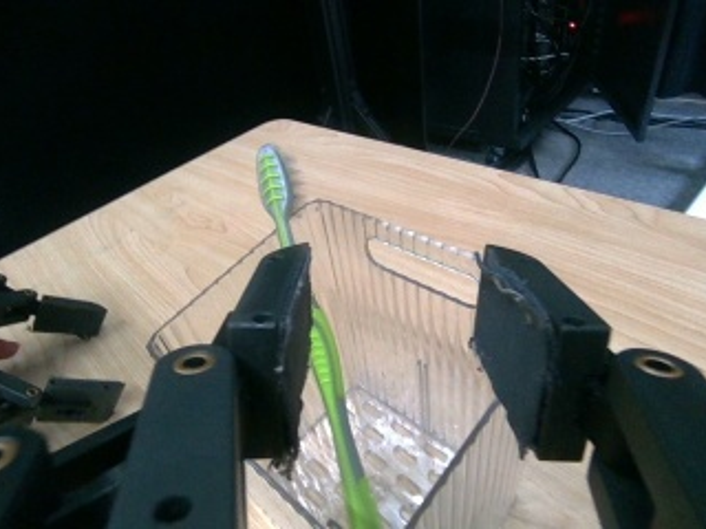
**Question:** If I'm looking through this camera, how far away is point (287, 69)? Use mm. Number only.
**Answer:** 1325

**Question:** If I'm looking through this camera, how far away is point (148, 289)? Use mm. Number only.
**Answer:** 370

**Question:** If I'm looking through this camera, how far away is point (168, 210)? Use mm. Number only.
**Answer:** 463

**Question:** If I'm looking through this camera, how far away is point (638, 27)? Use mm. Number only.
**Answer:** 1384

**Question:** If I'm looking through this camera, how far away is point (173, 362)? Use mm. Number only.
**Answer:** 70

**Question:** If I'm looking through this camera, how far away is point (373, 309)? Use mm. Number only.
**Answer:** 214

